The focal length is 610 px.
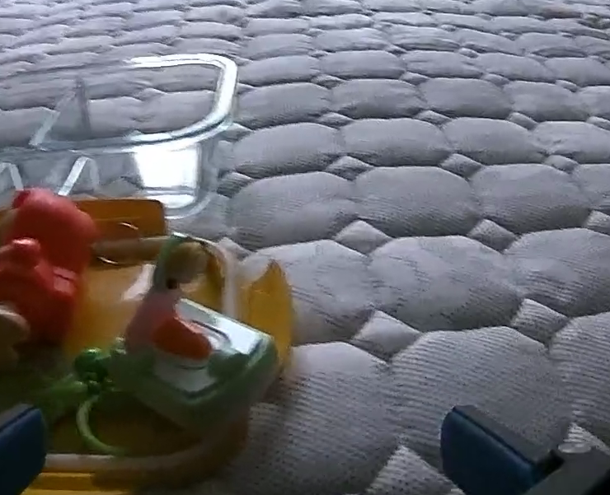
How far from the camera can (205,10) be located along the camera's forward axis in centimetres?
68.1

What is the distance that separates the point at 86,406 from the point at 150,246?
0.104 metres

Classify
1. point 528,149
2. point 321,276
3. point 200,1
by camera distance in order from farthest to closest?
point 200,1 > point 528,149 > point 321,276

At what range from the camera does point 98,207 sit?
0.308 metres

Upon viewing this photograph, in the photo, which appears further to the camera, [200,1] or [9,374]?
[200,1]

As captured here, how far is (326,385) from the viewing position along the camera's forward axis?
23.3 cm

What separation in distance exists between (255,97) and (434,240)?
0.215m

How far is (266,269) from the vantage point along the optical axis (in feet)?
0.903

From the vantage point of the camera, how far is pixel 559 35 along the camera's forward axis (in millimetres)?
599

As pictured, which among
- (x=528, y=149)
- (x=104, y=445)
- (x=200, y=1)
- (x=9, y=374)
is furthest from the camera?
(x=200, y=1)

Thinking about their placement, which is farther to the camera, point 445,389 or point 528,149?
point 528,149

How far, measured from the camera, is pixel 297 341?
254 millimetres

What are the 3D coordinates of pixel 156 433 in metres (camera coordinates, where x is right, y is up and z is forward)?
(-0.053, -0.067, 0.209)

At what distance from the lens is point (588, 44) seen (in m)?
0.580

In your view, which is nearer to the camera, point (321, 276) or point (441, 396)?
point (441, 396)

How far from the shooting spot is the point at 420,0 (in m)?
0.697

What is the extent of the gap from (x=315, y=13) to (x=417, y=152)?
1.122 ft

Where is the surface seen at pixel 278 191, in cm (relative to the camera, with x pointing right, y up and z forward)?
(-1.5, 3.2, 34.6)

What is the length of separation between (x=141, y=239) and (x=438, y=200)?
0.164 metres

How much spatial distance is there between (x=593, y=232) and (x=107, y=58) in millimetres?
461

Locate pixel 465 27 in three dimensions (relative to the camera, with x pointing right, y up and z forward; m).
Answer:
(0.175, 0.234, 0.612)

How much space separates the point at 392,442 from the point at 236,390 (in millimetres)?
60

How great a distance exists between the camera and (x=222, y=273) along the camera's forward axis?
281 mm
